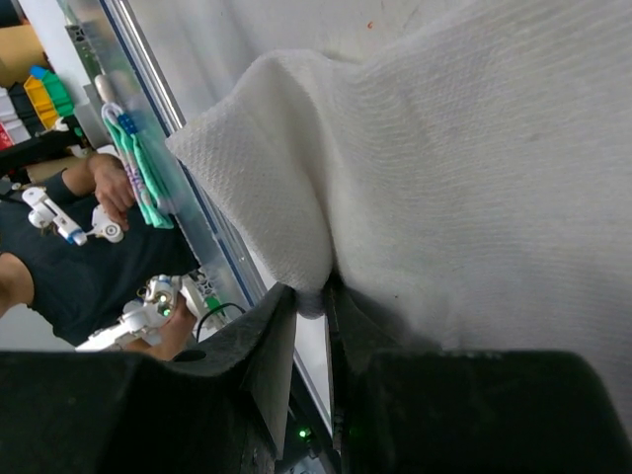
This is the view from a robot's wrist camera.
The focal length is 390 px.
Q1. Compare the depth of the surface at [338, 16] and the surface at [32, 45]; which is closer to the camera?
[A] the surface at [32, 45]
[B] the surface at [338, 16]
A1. [B] the surface at [338, 16]

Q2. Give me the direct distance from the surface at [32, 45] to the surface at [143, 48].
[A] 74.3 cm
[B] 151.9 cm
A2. [B] 151.9 cm

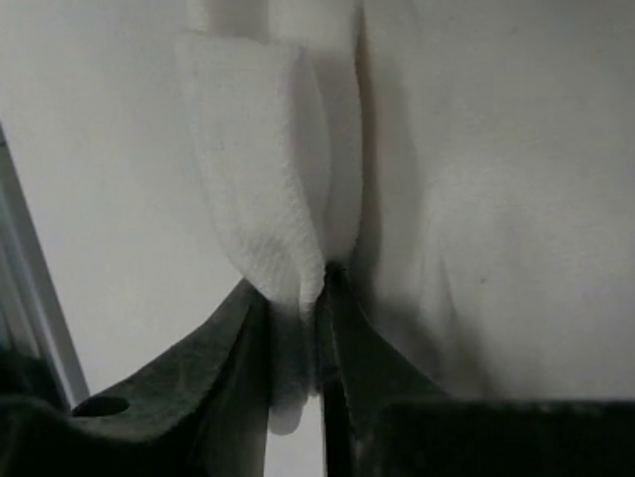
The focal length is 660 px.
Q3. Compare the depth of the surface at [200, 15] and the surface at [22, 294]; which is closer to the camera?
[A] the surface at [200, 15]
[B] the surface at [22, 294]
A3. [A] the surface at [200, 15]

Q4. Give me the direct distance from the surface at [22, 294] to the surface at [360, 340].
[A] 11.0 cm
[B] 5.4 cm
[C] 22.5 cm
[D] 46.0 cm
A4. [C] 22.5 cm

